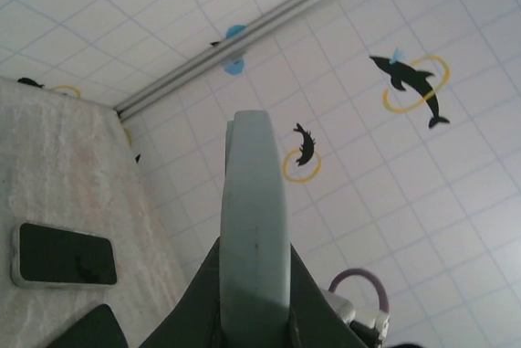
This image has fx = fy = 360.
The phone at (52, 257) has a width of 7.0 cm.
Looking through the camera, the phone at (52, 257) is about 42.1 cm away.
